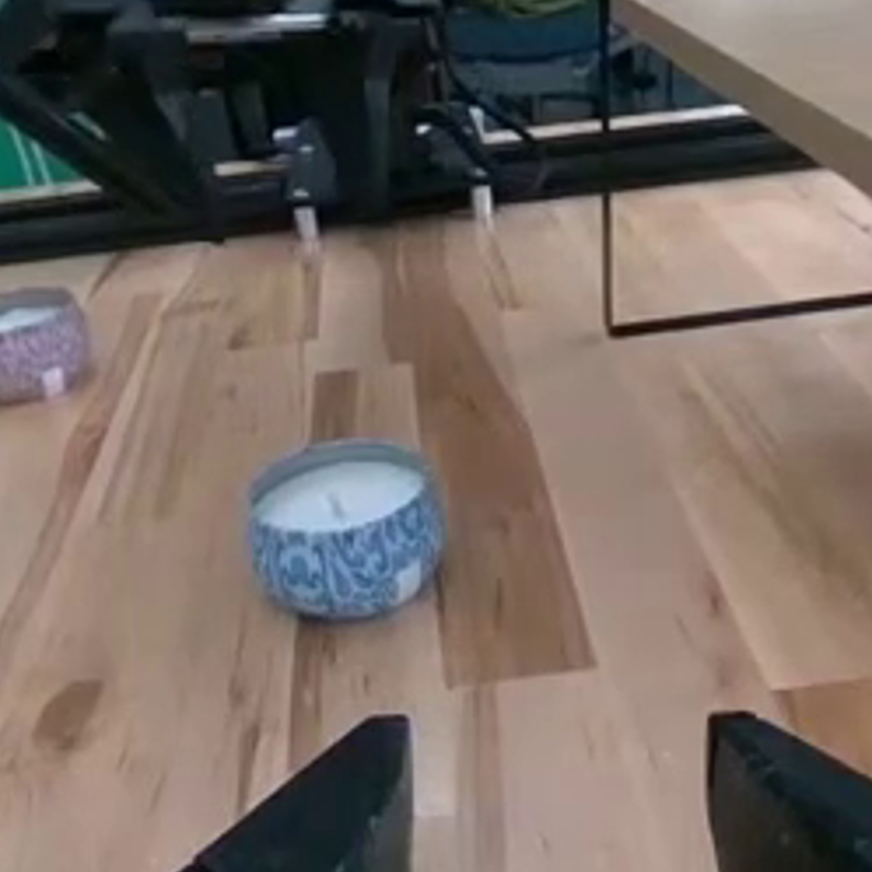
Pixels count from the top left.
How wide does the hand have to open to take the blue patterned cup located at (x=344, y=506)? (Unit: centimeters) 5.9 cm
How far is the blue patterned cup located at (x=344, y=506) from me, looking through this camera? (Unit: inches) 14.3 in
